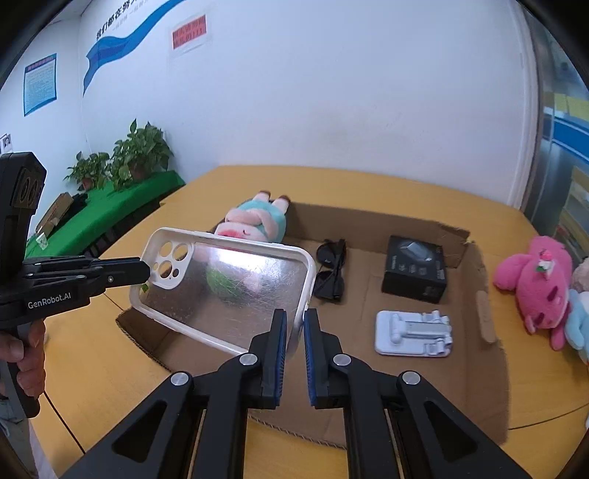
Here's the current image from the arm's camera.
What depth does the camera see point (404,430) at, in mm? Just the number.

49

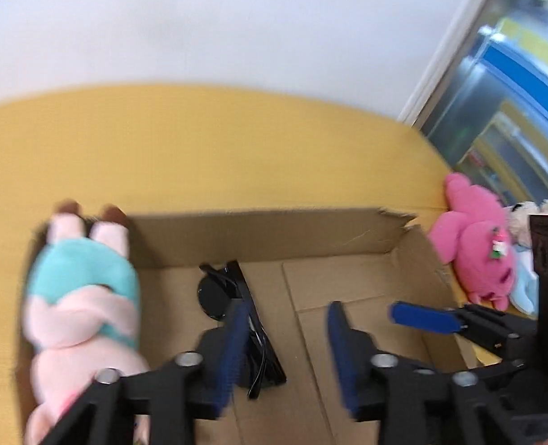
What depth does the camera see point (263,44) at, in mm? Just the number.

563

